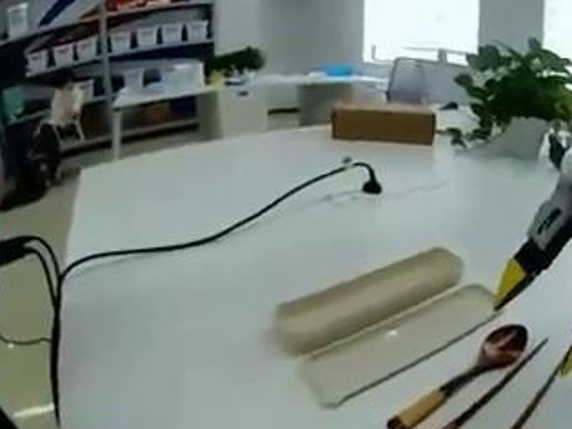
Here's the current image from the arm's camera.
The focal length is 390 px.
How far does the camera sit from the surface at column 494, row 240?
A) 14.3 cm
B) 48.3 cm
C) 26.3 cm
B) 48.3 cm
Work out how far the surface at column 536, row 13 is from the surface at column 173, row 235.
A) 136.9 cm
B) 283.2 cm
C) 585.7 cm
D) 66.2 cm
B) 283.2 cm
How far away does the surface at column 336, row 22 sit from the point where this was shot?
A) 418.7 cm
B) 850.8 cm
A) 418.7 cm
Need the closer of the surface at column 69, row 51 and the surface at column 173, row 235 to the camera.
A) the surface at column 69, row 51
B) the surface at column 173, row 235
B) the surface at column 173, row 235
